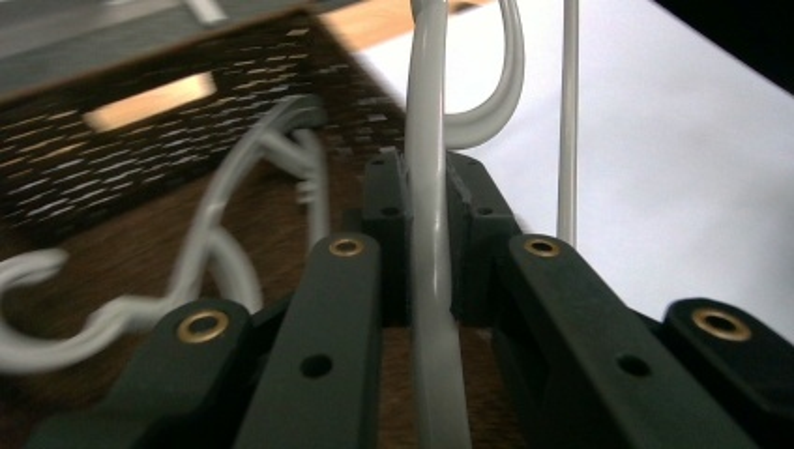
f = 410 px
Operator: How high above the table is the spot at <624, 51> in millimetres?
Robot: ~0 millimeters
